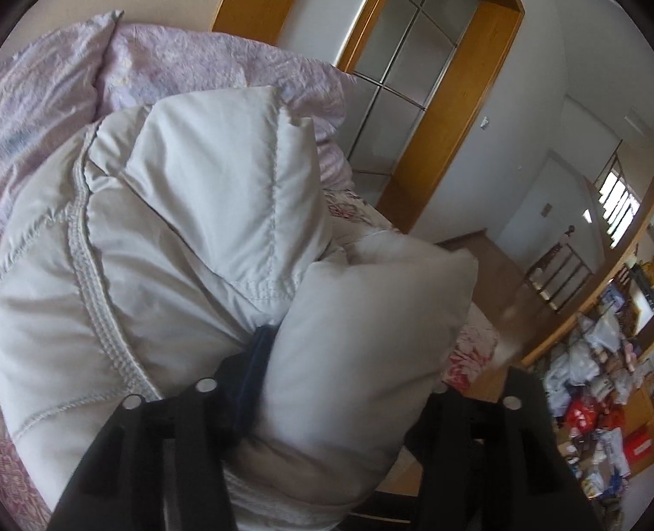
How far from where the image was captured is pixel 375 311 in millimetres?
79

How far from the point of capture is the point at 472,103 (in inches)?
42.49

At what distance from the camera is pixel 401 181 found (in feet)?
5.14

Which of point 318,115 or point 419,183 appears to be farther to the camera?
point 419,183

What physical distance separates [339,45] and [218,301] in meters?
0.74

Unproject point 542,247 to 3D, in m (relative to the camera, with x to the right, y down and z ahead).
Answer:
(3.688, -0.344, 3.403)

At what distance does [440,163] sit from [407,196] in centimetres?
31.1

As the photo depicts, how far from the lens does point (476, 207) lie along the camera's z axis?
7.321ft

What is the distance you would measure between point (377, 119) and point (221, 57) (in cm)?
104.9

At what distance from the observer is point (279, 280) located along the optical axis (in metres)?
0.11

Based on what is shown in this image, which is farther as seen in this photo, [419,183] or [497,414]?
[419,183]

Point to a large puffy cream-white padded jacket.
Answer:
(189, 250)

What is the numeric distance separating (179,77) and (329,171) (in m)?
0.38

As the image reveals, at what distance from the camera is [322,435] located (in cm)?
6.5

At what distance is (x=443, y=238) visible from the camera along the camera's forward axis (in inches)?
87.94

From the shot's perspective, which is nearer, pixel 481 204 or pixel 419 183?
pixel 419 183

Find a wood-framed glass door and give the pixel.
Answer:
(417,91)

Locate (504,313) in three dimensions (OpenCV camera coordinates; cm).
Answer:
(195.9, 51.8, 240.2)

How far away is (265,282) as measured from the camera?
11.0cm
